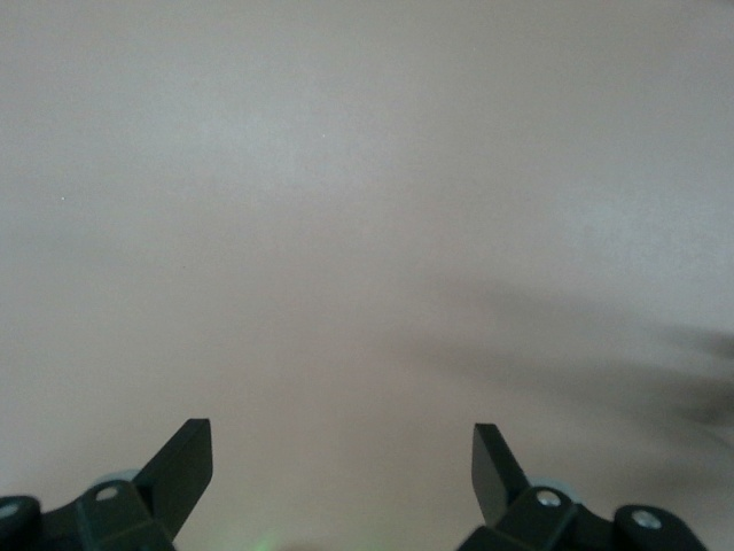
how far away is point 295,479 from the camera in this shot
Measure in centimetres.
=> Around 66.9 centimetres
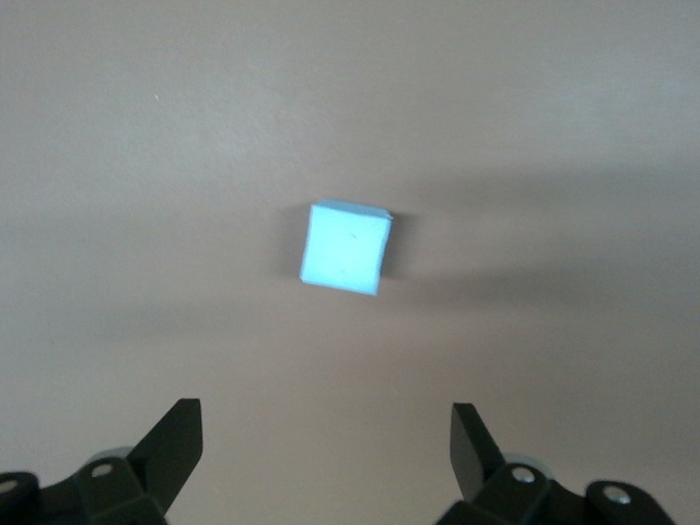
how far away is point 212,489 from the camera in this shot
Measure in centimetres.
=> Around 45.5 centimetres
